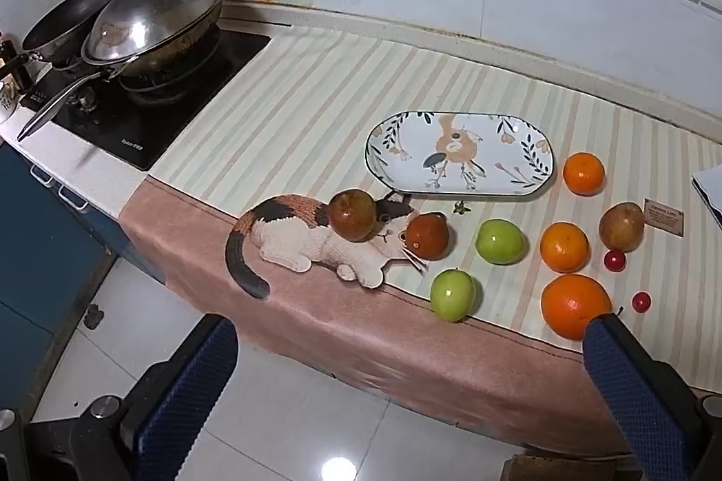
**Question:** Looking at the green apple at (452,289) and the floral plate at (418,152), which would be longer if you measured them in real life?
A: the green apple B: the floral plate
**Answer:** B: the floral plate

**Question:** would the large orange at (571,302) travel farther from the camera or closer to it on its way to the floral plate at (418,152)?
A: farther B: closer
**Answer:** A: farther

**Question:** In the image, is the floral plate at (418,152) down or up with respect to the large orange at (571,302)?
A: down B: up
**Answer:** B: up

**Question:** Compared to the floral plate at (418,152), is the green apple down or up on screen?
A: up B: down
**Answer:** B: down

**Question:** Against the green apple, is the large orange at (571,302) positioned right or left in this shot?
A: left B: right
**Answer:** B: right

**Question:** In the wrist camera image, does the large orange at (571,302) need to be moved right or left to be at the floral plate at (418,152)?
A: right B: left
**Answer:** B: left

